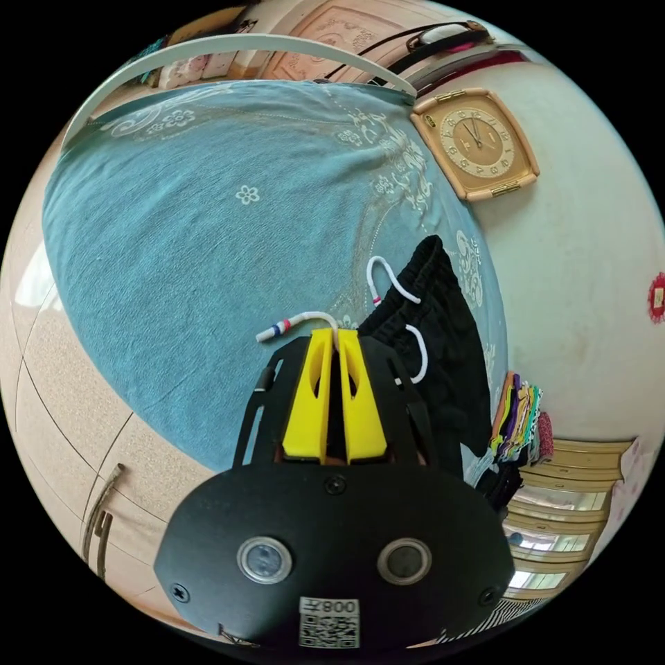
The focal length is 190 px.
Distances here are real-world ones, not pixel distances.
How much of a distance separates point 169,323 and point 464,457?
0.828 m

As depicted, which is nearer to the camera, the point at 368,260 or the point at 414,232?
the point at 368,260

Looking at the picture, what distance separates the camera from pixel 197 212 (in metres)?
0.122

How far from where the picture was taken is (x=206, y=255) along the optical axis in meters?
0.131

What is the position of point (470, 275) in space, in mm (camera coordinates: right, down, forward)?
(392, -177, 464)

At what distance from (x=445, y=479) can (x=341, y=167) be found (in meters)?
0.321

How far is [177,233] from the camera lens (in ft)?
0.375

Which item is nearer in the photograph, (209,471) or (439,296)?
(209,471)

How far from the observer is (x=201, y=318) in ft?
0.431

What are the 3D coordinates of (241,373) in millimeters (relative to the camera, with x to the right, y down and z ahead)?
(-76, 30, 149)

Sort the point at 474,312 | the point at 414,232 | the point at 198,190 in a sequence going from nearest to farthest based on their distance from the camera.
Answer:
the point at 198,190 → the point at 414,232 → the point at 474,312

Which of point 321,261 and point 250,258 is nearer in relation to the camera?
point 250,258

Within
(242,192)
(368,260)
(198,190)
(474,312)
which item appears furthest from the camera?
(474,312)

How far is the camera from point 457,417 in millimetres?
325

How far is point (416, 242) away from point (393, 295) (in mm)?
147

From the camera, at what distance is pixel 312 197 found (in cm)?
18.5

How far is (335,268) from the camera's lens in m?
0.204

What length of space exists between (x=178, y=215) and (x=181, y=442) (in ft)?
0.642

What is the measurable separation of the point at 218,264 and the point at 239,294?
32 mm

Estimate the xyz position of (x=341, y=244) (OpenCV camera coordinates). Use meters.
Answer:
(0.009, -0.105, 0.209)

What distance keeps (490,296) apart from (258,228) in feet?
2.628

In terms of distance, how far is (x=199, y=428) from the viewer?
5.08 inches

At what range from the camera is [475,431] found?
0.521m
